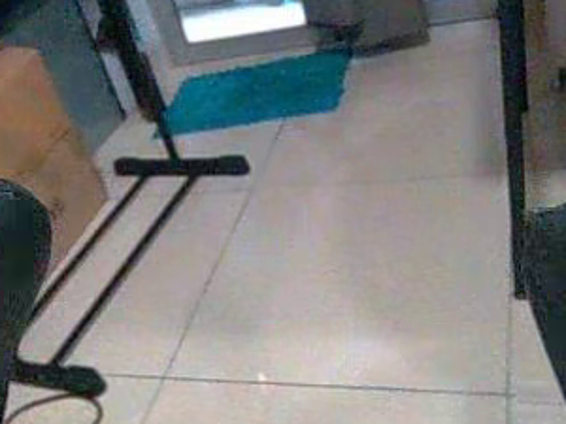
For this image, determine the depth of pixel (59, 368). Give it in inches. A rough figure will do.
approximately 50 in

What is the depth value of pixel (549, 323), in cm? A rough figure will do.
approximately 10 cm

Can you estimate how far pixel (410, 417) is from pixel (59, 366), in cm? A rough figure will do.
approximately 58 cm

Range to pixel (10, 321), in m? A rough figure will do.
approximately 0.09 m

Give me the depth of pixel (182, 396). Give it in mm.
approximately 1222 mm

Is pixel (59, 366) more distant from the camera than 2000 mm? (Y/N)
N

